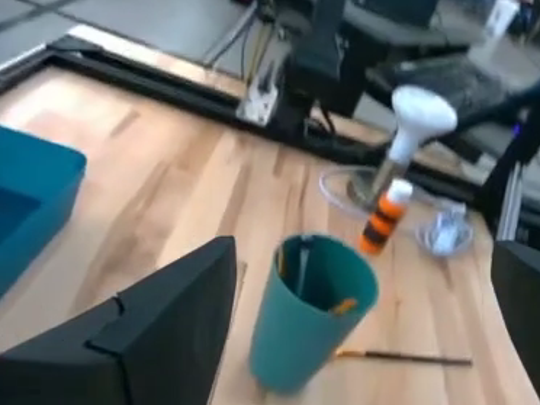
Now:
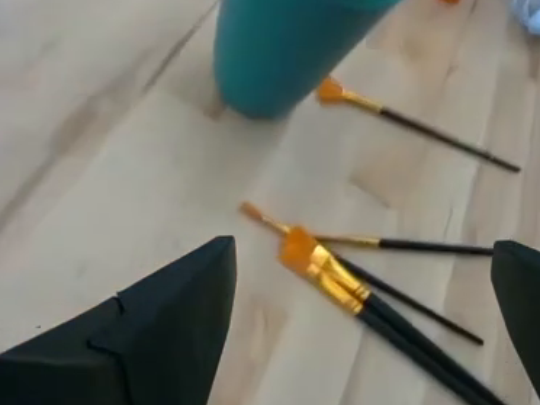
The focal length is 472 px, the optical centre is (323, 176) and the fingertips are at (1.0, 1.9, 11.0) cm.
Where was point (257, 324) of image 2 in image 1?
out of view
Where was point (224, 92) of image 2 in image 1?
[261, 381]
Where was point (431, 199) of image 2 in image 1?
out of view
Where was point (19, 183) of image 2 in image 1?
out of view
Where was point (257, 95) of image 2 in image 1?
[289, 379]
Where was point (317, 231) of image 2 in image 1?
out of view
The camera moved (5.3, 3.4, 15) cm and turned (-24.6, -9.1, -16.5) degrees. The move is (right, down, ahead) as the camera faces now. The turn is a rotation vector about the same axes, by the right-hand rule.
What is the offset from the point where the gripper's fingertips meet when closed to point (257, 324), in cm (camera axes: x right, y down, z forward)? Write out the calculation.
In image 1: out of view, so can't triangulate
Depth ≈ 24.4 cm
Right of the camera = (x − centre x) × depth ÷ focal length = (257 − 323) × 24.4 ÷ 472 = -3.4 cm
Down from the camera = (y − centre y) × depth ÷ focal length = (324 − 176) × 24.4 ÷ 472 = 7.7 cm
Offset = (right, down, depth) − fingertips = (-3.4, 7.7, 24.4) − (1.0, 1.9, 11.0) = (-4.4, 5.8, 13.4) cm
Between the fingers? no
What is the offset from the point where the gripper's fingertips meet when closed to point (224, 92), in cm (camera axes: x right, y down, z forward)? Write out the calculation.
In image 1: (261, 381)
Lens distortion: small
Corrected for the turn = (261, 381) rotated by (24.6, 9.1, 16.5) degrees = (315, 155)
Parallax in x = 315 − 224 = 91 px
Pixels from centre = 315 − 323 = -8 px
Depth = (focal length × move right − pixels from centre × move ahead) ÷ parallax = (472 × 5.3 − (-8) × 15) ÷ 91 = (2501.6 − (-120)) ÷ 91 = 2621.6 ÷ 91 = 28.8 cm
Right of the camera = (x − centre x) × depth ÷ focal length = (224 − 323) × 28.8 ÷ 472 = -6.0 cm
Down from the camera = (y − centre y) × depth ÷ focal length = (92 − 176) × 28.8 ÷ 472 = -5.1 cm
Offset = (right, down, depth) − fingertips = (-6.0, -5.1, 28.8) − (1.0, 1.9, 11.0) = (-7.0, -7.0, 17.8) cm
Between the fingers? no
